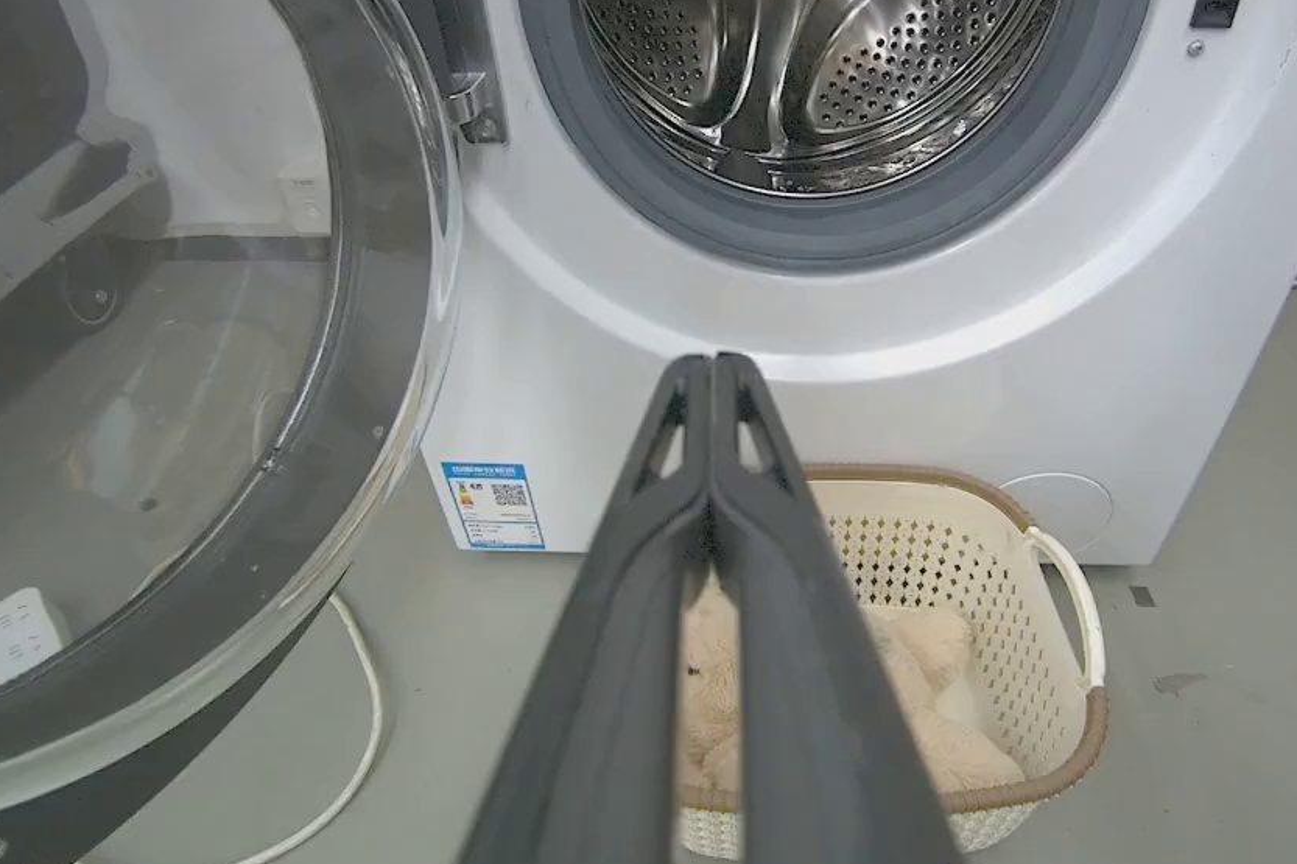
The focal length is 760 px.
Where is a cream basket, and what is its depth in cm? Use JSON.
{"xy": [934, 536], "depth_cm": 59.0}
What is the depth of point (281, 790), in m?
0.55
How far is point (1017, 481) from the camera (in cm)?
58.5
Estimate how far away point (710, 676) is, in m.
0.49
